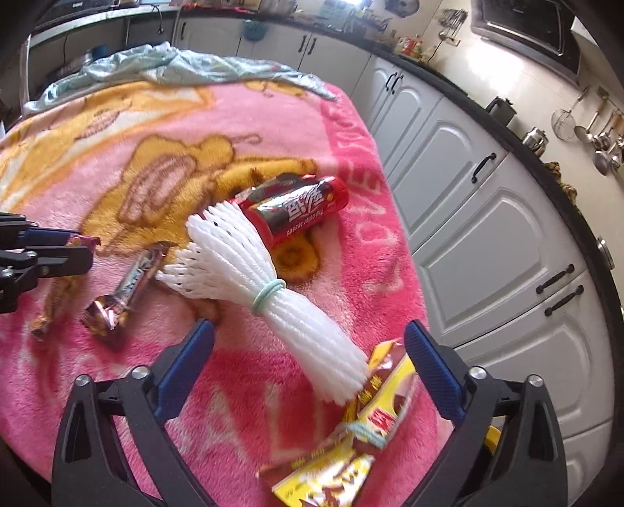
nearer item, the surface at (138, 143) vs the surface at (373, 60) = surface at (138, 143)
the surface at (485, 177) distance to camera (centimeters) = 55.3
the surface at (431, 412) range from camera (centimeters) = 13.7
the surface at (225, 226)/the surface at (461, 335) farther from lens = surface at (461, 335)
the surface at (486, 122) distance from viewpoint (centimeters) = 50.5
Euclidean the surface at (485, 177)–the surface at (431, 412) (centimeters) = 70.5
